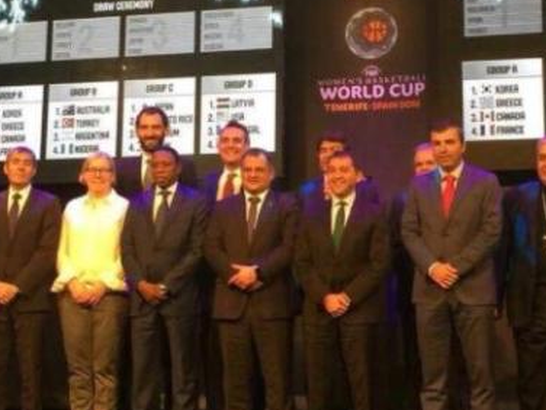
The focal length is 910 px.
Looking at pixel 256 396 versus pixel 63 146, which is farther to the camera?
pixel 63 146

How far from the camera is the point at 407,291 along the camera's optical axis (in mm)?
5371

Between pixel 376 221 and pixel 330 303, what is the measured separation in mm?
503

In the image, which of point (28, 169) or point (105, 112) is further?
point (105, 112)

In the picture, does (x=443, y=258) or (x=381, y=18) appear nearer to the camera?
(x=443, y=258)

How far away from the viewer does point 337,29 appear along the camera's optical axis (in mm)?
6433

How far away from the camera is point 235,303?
4.81 m

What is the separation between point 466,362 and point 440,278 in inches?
17.6

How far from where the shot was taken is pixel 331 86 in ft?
21.1

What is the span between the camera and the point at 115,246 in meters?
5.04

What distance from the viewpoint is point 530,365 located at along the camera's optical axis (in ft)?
15.5

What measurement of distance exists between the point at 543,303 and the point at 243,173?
5.59 feet

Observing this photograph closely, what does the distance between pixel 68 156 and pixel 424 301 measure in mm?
3051

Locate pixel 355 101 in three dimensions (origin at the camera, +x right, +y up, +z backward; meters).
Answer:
(0.57, 0.73, -6.37)

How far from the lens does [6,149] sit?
659cm

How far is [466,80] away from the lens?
236 inches

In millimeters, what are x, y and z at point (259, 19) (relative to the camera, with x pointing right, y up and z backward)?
(-96, 1290, -6336)

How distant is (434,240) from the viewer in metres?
4.61

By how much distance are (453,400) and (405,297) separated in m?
0.64

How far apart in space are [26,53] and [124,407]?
285cm

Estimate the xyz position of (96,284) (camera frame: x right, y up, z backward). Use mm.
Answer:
(-952, -427, -4932)
